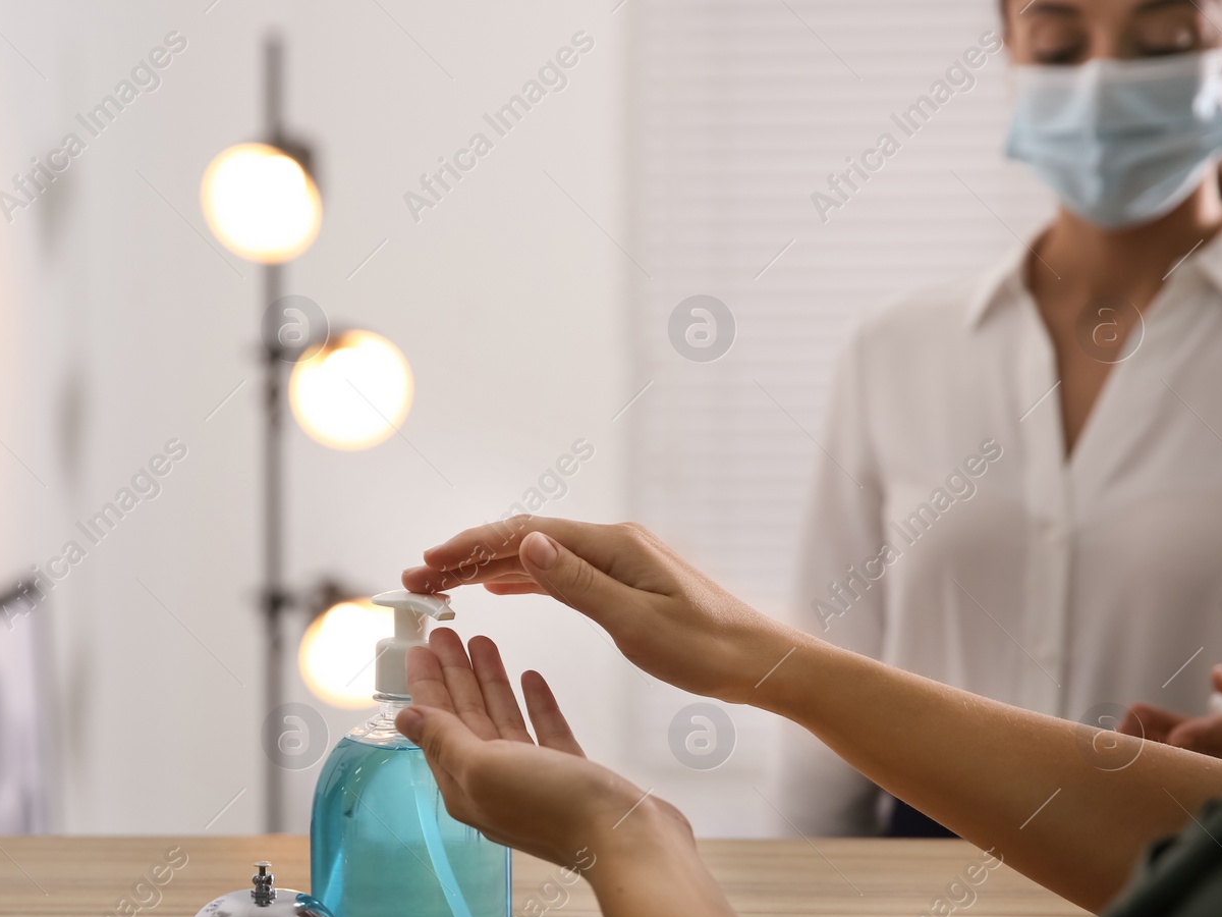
Camera distance of the soap dispenser bottle at [403, 838]? No need to be exact.
=> 80 centimetres.
Which is closer to where the photo was taken from, the white pump nozzle or the lamp pole?
=> The white pump nozzle.
Based on this photo, what's the distance between the lamp pole at [275, 464] and the soap dispenser bottle at [403, 838]? No need to be exact.
=> 112 centimetres.
